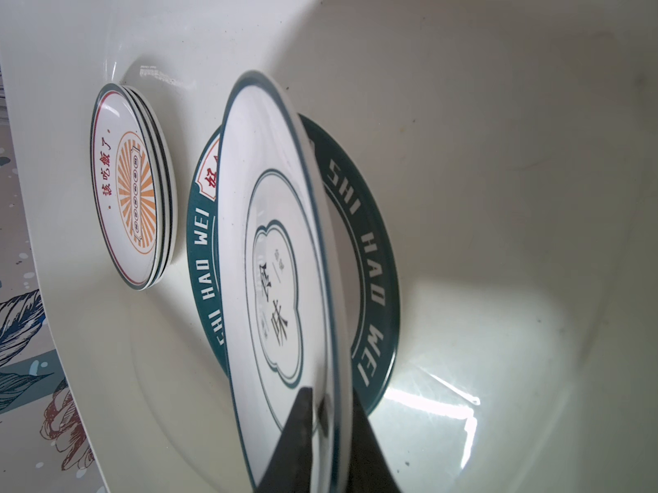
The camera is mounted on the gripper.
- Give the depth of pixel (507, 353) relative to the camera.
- 10.2 cm
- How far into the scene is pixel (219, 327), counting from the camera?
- 21.9 cm
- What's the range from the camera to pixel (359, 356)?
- 13.6 cm
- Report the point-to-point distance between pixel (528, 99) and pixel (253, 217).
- 12.5 cm
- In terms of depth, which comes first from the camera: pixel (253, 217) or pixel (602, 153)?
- pixel (602, 153)
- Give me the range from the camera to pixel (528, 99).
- 8.6 cm
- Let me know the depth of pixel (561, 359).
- 9.4 cm
